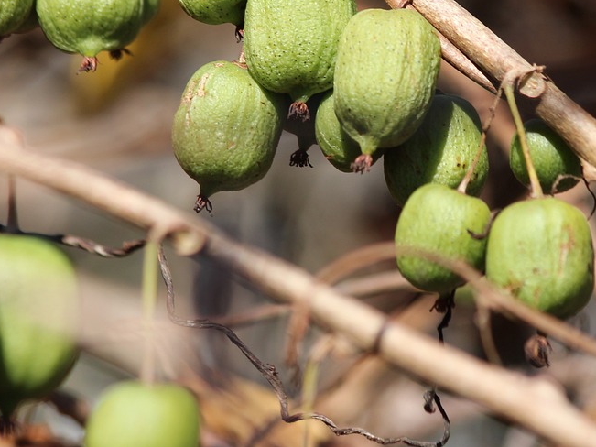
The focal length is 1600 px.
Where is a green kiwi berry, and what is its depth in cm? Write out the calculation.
Pixel: (384, 78)
Edges: (364, 169), (399, 8)
Size in the image = sqrt((399 - 364)^2 + (169 - 8)^2) = 165 px
Physical size ≈ 2.5 cm
Depth = focal length * physical size / size in the image = 1600 * 2.5 / 165 = 24.2 cm
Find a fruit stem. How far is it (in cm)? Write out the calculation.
Pixel: (149, 305)
Edges: (148, 384), (151, 234)
Size in the image = sqrt((151 - 148)^2 + (384 - 234)^2) = 150 px
Physical size ≈ 2.5 cm
Depth = focal length * physical size / size in the image = 1600 * 2.5 / 150 = 26.7 cm
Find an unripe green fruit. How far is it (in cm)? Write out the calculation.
Pixel: (25, 317)
Edges: (23, 237), (23, 401)
Size in the image = 401 - 237 = 164 px
Physical size ≈ 2.8 cm
Depth = focal length * physical size / size in the image = 1600 * 2.8 / 164 = 27.3 cm
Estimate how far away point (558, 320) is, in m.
0.26
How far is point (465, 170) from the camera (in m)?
0.26
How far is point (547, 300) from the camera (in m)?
0.25
